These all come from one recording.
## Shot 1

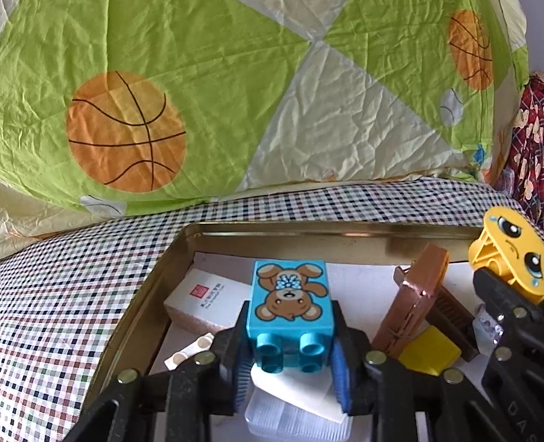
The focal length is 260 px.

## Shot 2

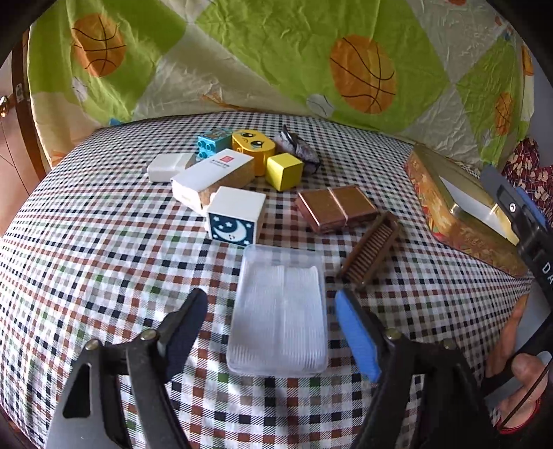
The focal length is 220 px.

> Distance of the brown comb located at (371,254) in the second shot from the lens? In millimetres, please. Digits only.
162
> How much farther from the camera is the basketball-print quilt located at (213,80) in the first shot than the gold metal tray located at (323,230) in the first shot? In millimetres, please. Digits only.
50
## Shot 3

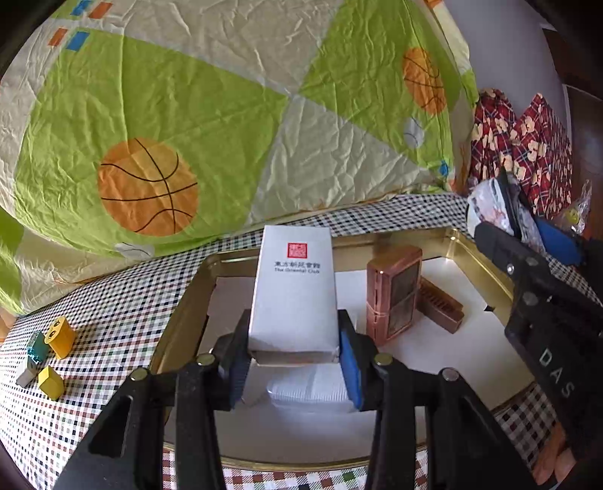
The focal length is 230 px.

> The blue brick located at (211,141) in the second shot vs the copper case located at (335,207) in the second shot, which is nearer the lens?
copper case
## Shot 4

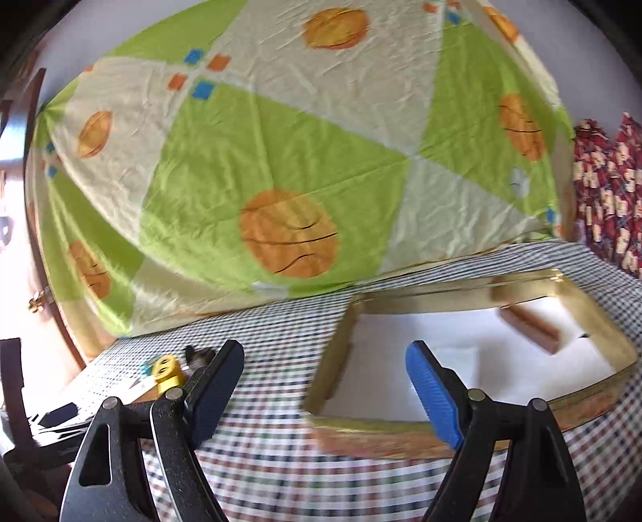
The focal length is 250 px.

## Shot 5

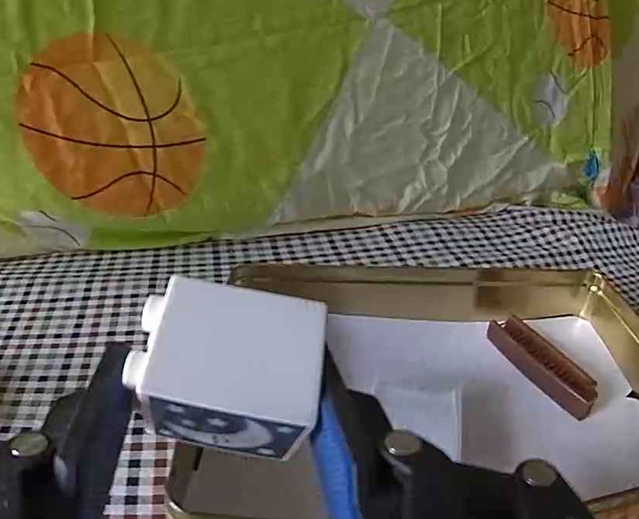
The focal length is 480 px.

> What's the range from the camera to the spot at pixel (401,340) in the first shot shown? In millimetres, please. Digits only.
118
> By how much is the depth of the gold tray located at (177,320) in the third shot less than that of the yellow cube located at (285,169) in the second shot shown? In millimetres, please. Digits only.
35
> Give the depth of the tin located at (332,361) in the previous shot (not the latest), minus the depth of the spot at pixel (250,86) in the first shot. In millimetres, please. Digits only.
-42
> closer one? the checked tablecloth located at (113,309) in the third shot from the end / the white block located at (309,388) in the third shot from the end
white block
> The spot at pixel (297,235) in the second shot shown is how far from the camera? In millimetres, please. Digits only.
181
